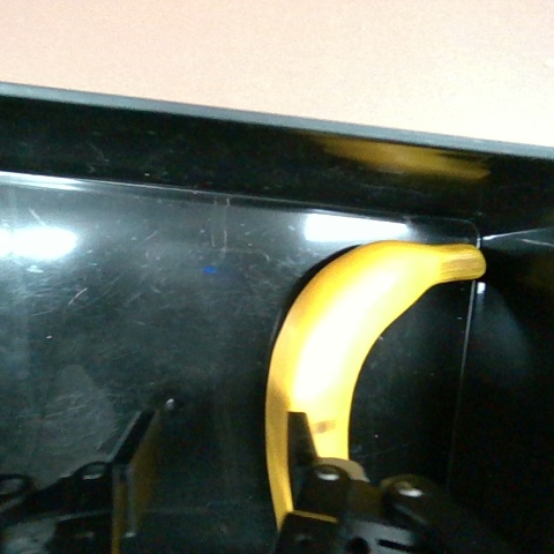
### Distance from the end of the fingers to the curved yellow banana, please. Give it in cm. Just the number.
8.9

